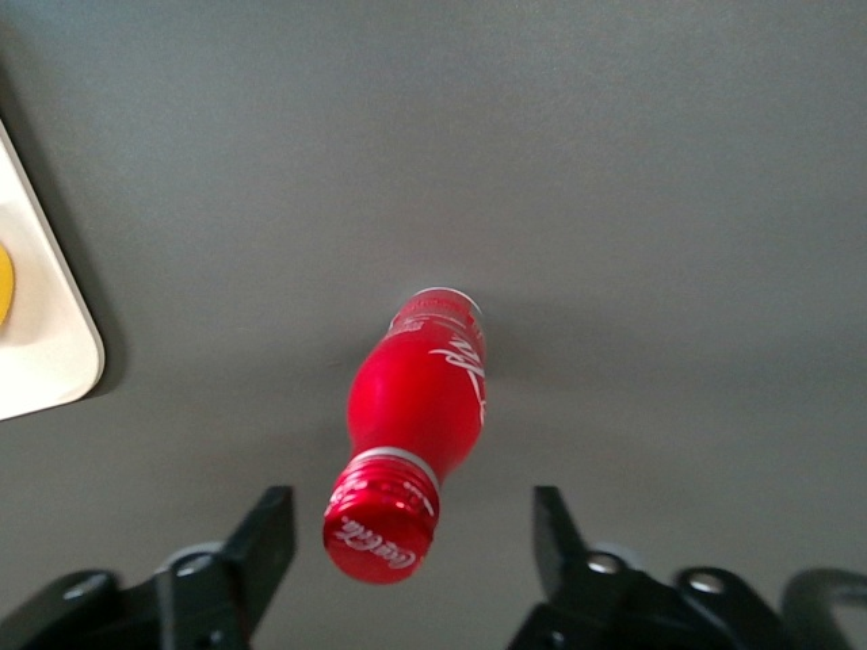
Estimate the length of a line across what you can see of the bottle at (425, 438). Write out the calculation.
Physical size ≈ 3.9 cm
Edge pixels: (347, 423), (472, 448)
Size in the image = √((472 - 347)² + (448 - 423)²) = 127 px
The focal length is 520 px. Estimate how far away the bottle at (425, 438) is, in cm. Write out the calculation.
Distance from the camera = focal length × physical size / size in the image = 520 × 3.9 / 127 = 16.0 cm
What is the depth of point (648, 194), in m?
0.28
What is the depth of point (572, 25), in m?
0.26
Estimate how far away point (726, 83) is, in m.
0.26
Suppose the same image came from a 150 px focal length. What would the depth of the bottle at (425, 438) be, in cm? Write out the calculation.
Distance from the camera = focal length × physical size / size in the image = 150 × 3.9 / 127 = 4.6 cm
